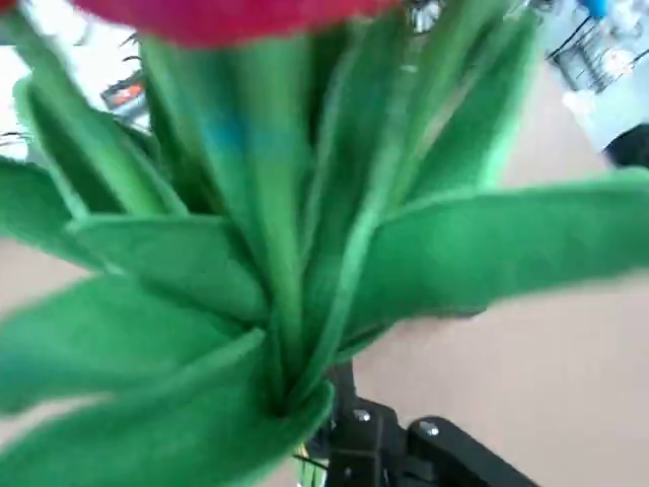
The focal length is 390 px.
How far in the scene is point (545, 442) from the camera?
657mm

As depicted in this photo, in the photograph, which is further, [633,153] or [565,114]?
[633,153]

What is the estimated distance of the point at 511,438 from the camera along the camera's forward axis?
65.0 centimetres

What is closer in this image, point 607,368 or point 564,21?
point 607,368

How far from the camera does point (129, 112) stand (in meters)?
0.646

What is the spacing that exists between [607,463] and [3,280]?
40.52 inches

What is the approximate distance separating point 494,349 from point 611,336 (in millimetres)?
229

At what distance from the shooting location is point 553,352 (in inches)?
26.95

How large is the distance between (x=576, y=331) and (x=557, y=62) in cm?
158.1

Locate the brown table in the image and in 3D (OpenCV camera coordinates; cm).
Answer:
(527,386), at (34.4, 23.8, 66.9)

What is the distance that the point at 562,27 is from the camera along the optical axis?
175.3 centimetres

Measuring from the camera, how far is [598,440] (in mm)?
669

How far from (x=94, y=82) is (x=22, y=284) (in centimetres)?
35.0

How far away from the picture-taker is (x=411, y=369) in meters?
0.650

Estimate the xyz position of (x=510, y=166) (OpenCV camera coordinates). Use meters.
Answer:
(0.341, -0.151, 0.727)

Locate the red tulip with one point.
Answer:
[274, 232]

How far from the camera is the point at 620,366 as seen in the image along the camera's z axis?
69.5 centimetres

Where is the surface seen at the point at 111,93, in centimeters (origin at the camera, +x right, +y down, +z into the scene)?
(-36.5, -25.9, 65.5)

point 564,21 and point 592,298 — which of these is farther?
point 564,21
